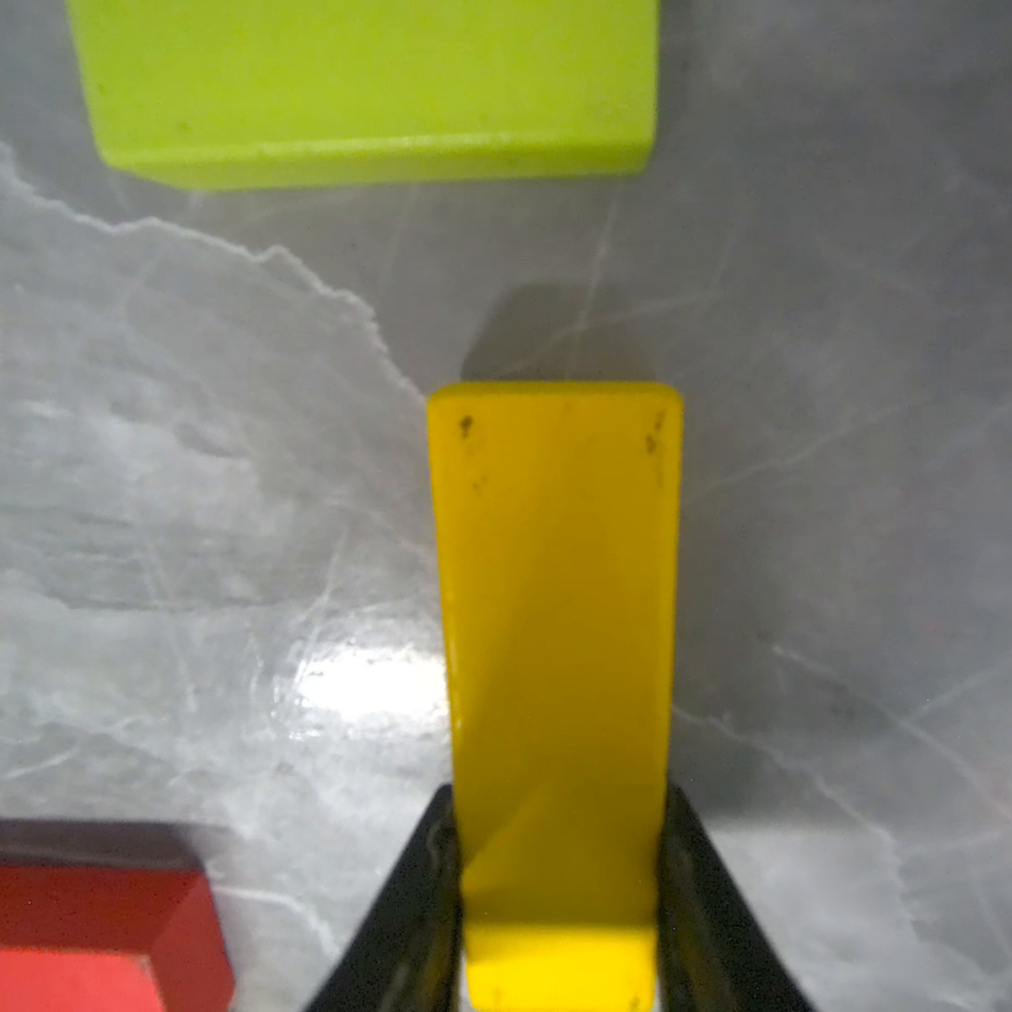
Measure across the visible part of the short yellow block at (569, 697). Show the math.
Physical size ≈ 2.8 cm
Edges: (448, 697), (670, 697)
Size in the image = 670 - 448 = 222 px
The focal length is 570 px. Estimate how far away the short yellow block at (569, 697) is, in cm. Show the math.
Distance = focal length × physical size / size in the image = 570 × 2.8 / 222 = 7.2 cm
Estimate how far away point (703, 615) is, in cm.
8.6
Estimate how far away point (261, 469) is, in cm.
8.4
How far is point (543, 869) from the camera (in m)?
0.079
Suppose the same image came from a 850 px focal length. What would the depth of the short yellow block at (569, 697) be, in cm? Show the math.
Distance = focal length × physical size / size in the image = 850 × 2.8 / 222 = 10.7 cm
